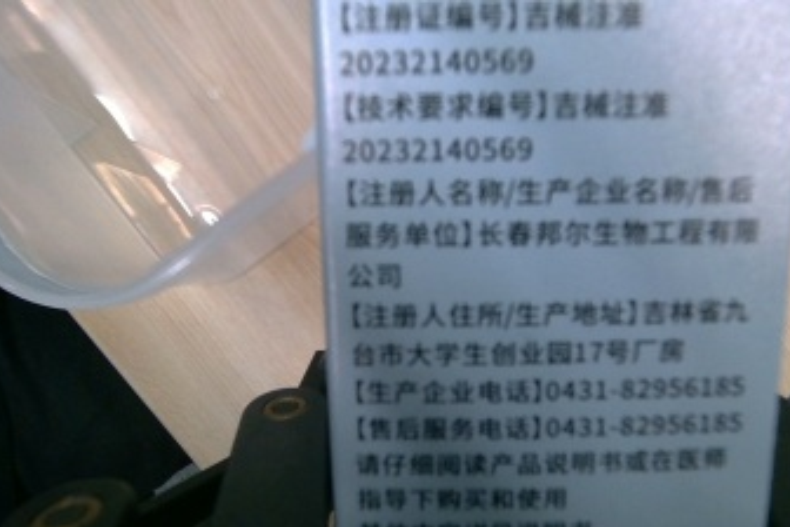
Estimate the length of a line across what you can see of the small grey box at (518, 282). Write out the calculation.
Physical size ≈ 4.9 cm
Endpoints: (327, 282), (786, 282)
Size in the image = 786 − 327 = 459 px
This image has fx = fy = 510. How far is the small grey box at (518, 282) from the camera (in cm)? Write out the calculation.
Depth = focal length × physical size / size in the image = 510 × 4.9 / 459 = 5.4 cm
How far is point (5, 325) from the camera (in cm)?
28.6
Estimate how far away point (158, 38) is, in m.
0.236
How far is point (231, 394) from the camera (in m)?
0.241
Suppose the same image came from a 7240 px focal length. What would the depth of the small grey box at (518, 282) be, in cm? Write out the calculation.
Depth = focal length × physical size / size in the image = 7240 × 4.9 / 459 = 77.3 cm
